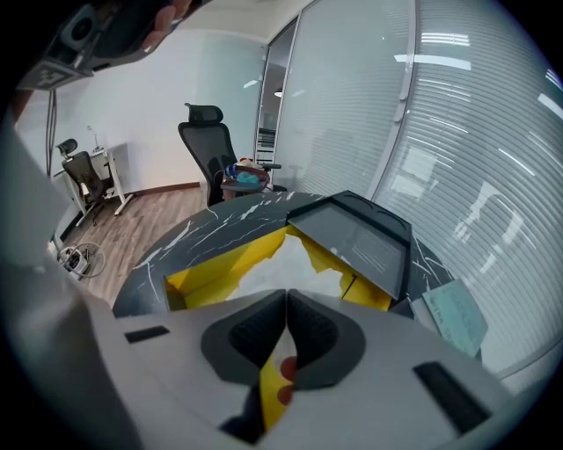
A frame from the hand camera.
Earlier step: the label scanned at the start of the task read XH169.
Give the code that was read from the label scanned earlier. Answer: The label scanned earlier read XH169.
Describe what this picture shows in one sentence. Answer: A gripper's dark jaws reach toward an open yellow and black box on a dark marble-patterned table, in an office with desk chairs and glass panels with blinds.
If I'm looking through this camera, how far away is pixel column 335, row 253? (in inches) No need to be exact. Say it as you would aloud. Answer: seven inches
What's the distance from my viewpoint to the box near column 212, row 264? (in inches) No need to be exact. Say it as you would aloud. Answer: six inches
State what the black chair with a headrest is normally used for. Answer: It is normally used for sitting on, such as while working at a desk.
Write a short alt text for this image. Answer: Gripper over an open box in an office
